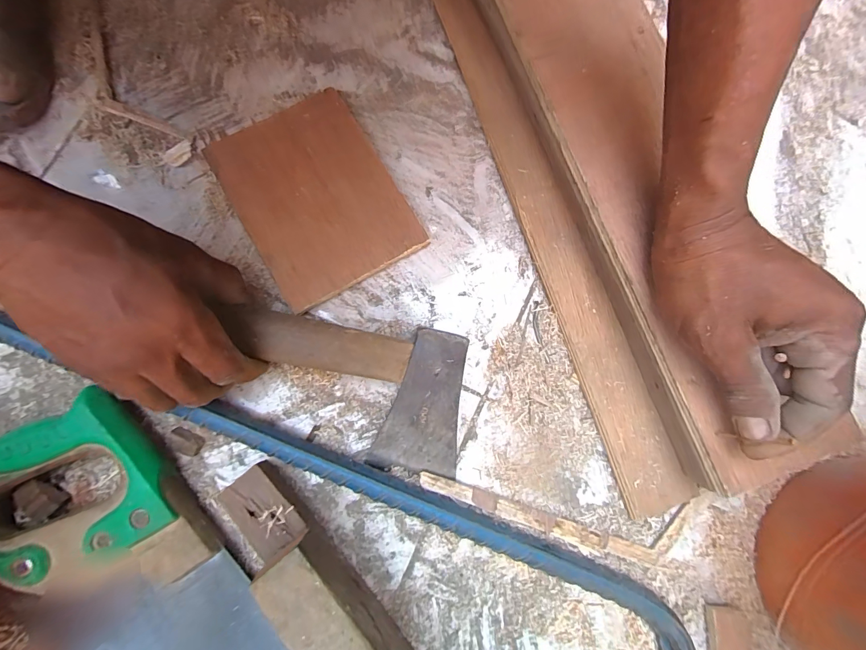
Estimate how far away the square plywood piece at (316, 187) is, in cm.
30.6
